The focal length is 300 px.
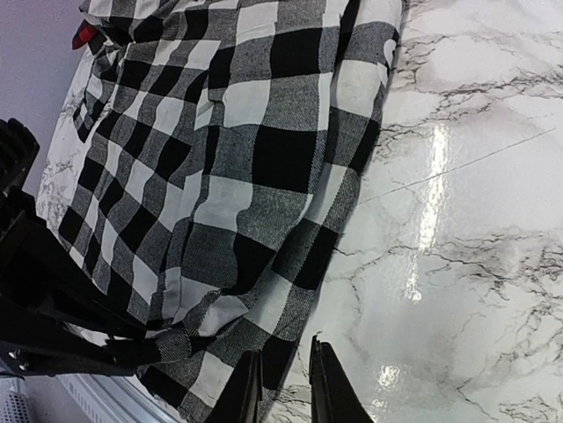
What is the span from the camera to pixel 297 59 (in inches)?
7.56

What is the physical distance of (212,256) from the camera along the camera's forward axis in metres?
0.19

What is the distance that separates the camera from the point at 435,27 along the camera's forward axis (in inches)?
7.01

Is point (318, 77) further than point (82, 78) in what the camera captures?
No

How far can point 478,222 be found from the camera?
149mm

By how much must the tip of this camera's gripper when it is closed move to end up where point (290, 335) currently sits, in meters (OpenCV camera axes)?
(0.010, 0.028, 0.087)

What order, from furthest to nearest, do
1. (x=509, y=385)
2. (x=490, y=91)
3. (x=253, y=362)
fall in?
(x=490, y=91) → (x=509, y=385) → (x=253, y=362)

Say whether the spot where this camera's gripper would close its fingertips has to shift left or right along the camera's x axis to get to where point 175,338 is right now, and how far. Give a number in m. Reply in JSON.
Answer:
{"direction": "left", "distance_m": 0.056}

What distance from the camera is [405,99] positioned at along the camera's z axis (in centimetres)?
18.4

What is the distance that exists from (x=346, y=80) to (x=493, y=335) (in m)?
0.18

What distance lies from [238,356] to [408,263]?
4.96 inches

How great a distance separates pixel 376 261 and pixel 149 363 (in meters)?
0.14

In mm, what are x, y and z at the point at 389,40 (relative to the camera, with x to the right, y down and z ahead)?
(77, -113, 172)

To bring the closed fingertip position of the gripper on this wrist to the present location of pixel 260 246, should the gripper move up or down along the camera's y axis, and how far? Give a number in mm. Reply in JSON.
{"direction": "up", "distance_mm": 30}

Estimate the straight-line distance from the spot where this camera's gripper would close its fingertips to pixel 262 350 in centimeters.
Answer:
10.0

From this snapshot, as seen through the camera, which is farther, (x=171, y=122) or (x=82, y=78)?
(x=82, y=78)

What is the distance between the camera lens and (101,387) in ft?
0.98

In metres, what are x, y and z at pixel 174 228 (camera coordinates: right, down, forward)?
(-0.077, 0.015, 0.228)

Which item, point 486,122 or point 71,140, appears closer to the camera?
point 486,122

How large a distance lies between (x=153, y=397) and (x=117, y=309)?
0.17 m

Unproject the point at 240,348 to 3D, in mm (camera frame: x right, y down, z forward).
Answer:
(-22, 94, 189)

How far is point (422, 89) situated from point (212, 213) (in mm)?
167

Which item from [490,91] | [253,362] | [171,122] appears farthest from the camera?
[171,122]

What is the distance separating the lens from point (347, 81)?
0.18 metres

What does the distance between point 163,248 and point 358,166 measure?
0.18m

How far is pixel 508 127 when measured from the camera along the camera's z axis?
5.75 inches

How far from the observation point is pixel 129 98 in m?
0.35
